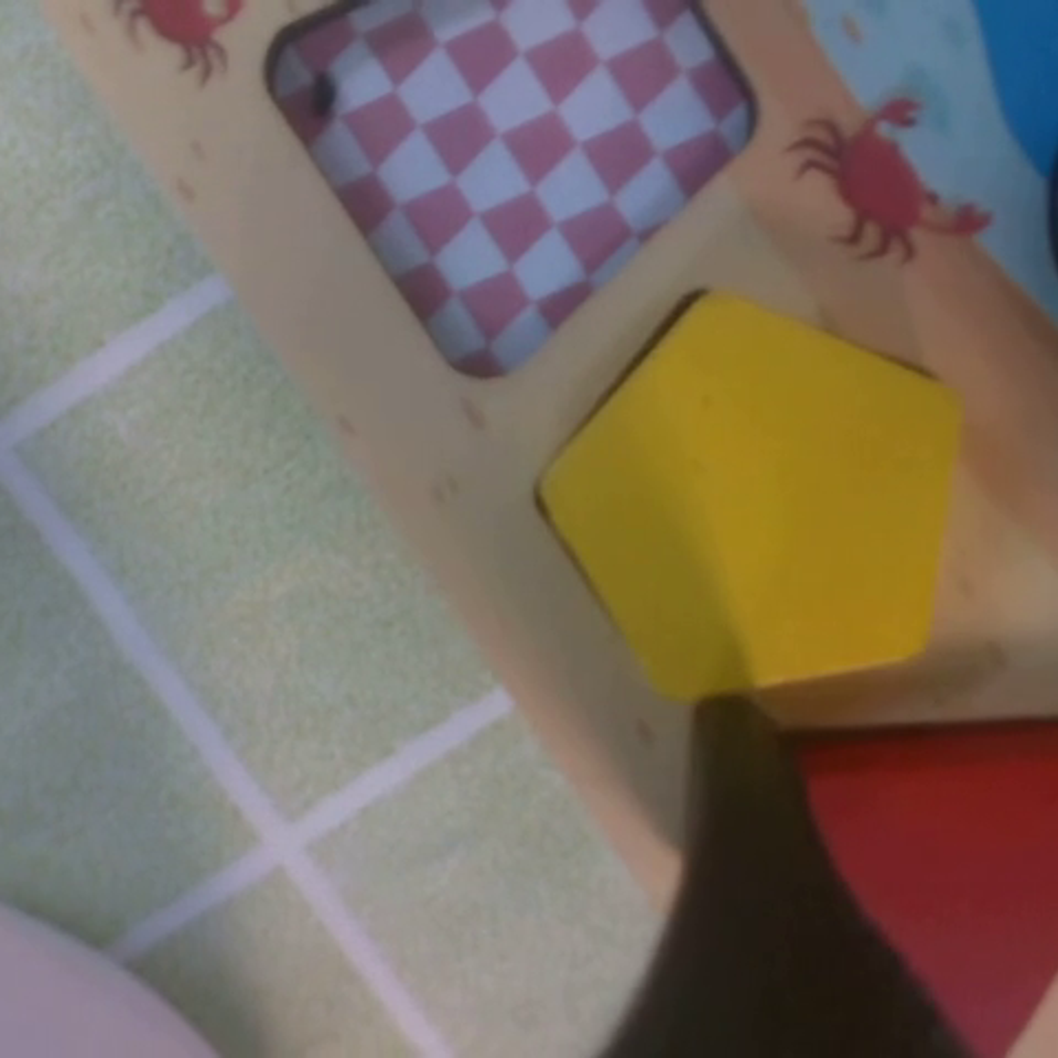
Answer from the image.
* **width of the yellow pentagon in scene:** 4cm.
